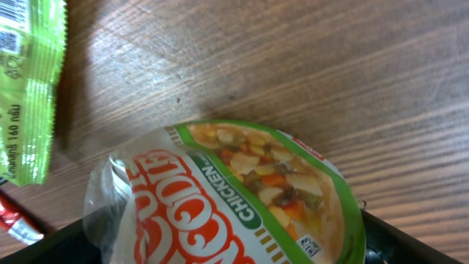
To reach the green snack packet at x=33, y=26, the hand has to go left.
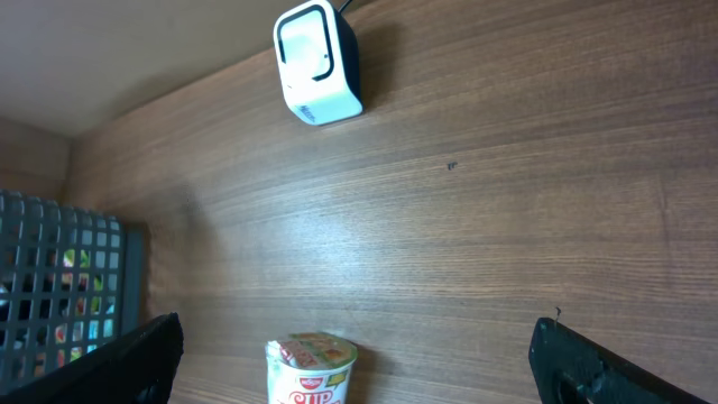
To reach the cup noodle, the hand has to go left.
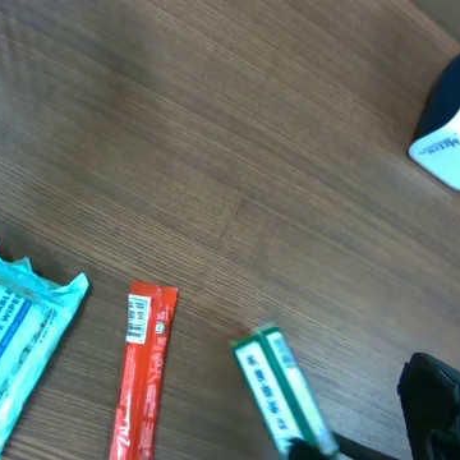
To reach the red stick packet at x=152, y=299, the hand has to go left.
